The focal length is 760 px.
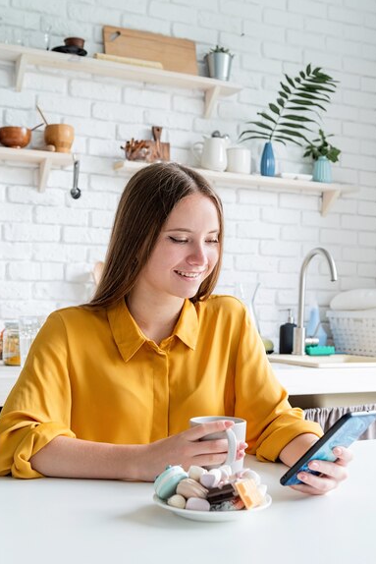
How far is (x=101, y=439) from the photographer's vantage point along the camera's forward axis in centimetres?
153

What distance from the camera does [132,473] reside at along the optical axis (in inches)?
47.6

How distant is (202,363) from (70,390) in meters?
0.28

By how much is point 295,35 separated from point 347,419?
301 centimetres

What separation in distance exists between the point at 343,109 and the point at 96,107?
1.30m

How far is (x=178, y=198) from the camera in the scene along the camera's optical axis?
60.5 inches

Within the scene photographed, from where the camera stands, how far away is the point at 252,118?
142 inches

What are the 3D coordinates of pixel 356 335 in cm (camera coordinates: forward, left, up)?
(345, -77, -24)

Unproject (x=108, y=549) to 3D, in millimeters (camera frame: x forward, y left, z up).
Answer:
(886, 93, -313)

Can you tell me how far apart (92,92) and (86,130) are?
16 centimetres

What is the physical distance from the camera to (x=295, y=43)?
146 inches

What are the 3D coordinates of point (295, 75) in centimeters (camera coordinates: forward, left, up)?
(370, -52, 100)

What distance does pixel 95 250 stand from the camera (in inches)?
129

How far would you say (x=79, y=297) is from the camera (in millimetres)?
3228

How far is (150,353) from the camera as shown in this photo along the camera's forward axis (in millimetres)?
1527

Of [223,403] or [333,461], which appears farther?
[223,403]

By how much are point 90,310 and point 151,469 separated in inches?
18.7

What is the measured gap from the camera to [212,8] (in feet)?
11.5

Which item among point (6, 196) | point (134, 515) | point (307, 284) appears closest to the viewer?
point (134, 515)

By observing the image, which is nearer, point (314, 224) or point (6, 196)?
point (6, 196)

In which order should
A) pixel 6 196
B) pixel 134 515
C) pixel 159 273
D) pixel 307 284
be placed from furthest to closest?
pixel 307 284 → pixel 6 196 → pixel 159 273 → pixel 134 515

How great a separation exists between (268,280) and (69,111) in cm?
120
